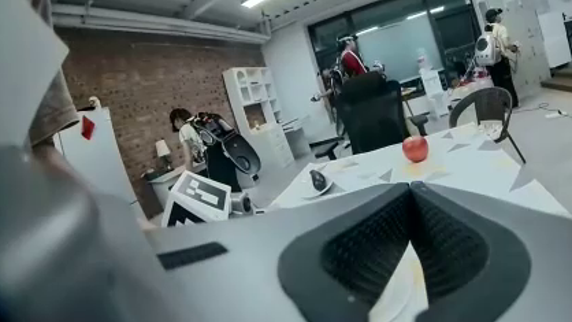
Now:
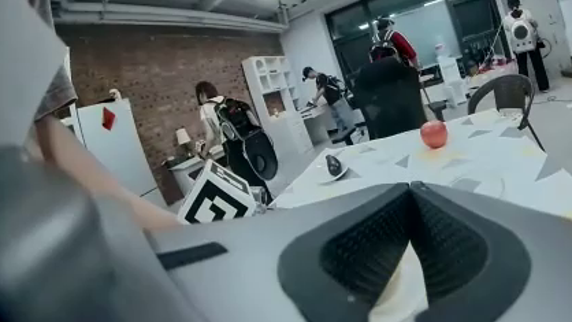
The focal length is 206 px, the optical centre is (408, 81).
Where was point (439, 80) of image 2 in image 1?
[422, 92]
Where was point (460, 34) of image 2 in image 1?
[442, 47]
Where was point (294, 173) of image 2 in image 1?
[277, 188]
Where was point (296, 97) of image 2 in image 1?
[277, 110]
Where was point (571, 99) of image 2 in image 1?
[550, 109]
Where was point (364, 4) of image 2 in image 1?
[348, 17]
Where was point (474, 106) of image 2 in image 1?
[455, 118]
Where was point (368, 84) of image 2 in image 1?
[351, 97]
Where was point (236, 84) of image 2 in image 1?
[216, 95]
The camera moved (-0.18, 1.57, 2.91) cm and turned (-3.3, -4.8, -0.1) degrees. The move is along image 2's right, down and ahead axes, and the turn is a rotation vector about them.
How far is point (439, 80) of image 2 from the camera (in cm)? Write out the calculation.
In image 1: (422, 92)
Lens distortion: small
Without the rotation = (422, 92) rotated by (3.3, 4.8, 0.1) degrees = (439, 80)
Disparity in x = 439 - 439 = 0 px, too small to triangulate
Depth by eye ~ 393.2 cm
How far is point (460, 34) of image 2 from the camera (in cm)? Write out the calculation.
In image 1: (442, 47)
Lens distortion: small
Without the rotation = (442, 47) rotated by (3.3, 4.8, 0.1) degrees = (461, 34)
Disparity in x = 461 - 460 = 1 px, too small to triangulate
Depth by eye ~ 401.0 cm
